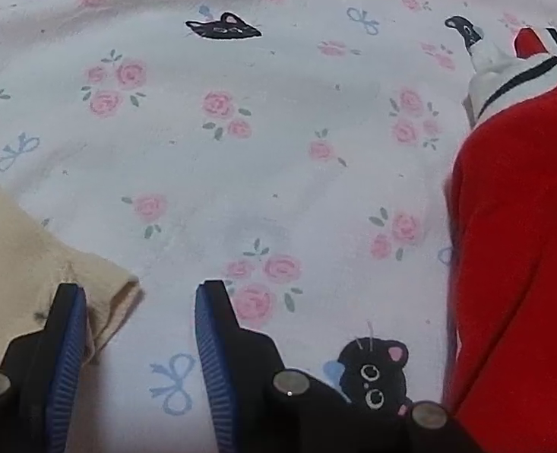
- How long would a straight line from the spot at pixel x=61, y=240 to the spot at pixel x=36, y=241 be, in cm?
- approximately 0.8 cm
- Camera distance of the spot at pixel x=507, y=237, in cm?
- approximately 14.2 cm
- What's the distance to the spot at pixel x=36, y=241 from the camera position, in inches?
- approximately 5.1 in
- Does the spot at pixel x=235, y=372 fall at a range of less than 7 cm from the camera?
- no
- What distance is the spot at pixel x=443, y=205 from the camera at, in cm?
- approximately 17.8 cm
